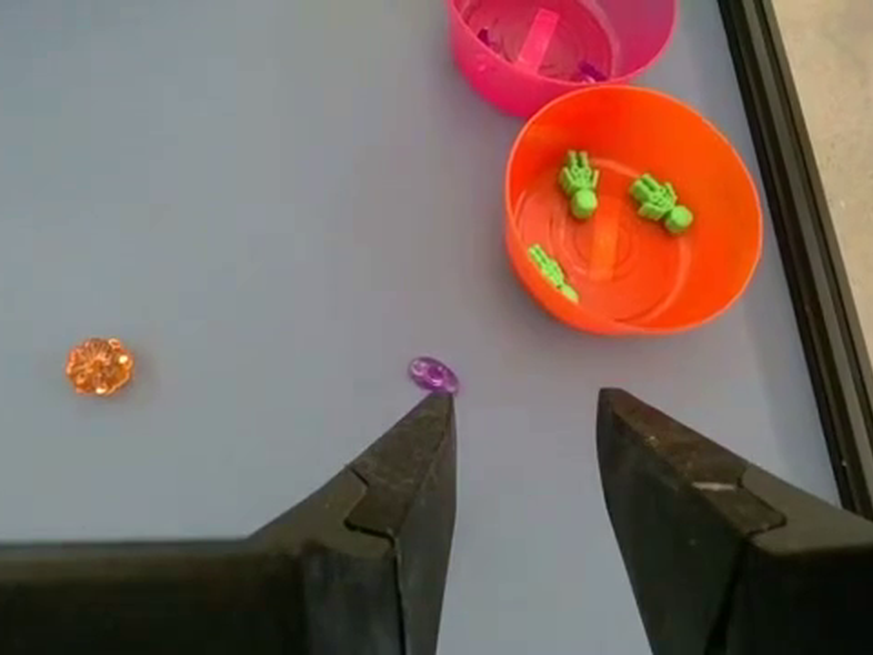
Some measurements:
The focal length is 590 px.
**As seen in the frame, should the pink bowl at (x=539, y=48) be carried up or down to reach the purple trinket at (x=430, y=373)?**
down

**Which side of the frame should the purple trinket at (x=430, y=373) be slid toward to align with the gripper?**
right

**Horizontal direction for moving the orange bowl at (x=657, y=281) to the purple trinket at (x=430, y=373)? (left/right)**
left

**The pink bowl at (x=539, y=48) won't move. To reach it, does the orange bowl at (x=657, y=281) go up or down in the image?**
up

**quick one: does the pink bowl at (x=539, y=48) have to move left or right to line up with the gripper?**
left

